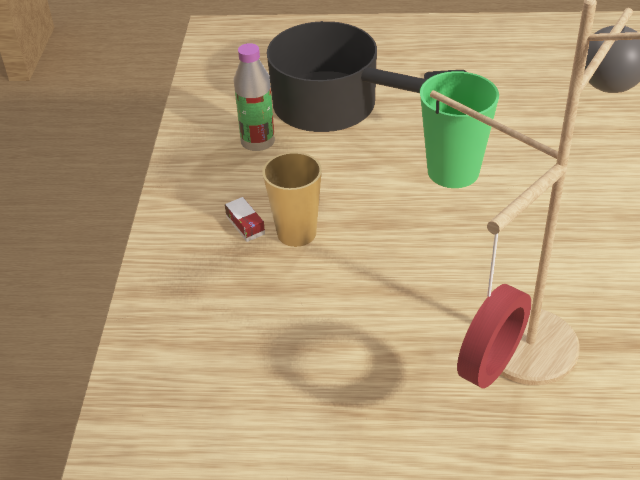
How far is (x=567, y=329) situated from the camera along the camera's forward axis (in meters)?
1.14

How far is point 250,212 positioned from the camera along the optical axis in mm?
1299

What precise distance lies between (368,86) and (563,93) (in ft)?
1.05

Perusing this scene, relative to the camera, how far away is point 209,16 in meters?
1.73

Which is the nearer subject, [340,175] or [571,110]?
[571,110]

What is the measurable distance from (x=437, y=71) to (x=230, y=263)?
0.53 meters

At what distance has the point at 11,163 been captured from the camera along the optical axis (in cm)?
293.3

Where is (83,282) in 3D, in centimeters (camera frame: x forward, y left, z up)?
(254.6, 63.3, -11.4)

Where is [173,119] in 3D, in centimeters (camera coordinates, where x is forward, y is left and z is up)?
(150.5, 23.2, 19.1)

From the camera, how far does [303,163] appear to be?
1.26m

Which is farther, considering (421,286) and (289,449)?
(421,286)

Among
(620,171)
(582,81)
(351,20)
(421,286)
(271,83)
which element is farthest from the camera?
(351,20)

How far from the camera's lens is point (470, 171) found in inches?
42.22

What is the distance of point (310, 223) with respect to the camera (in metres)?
1.26

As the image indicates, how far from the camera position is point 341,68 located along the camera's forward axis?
1.57 meters

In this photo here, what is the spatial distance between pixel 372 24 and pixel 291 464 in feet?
3.01

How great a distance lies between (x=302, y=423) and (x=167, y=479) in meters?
0.16
